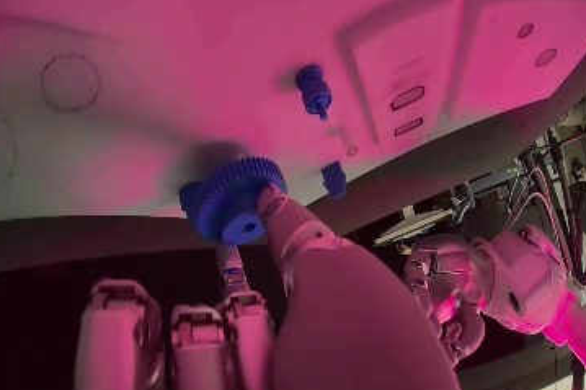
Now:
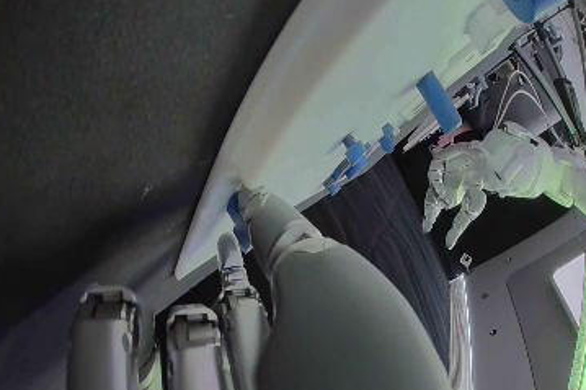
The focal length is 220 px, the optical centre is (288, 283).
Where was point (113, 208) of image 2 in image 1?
moved
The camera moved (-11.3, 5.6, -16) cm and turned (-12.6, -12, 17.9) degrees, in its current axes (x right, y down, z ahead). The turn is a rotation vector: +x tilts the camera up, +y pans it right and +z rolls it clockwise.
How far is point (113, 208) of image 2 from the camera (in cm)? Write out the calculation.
Same point in image 1: it moved, so can't triangulate
Depth ≈ 6.2 cm
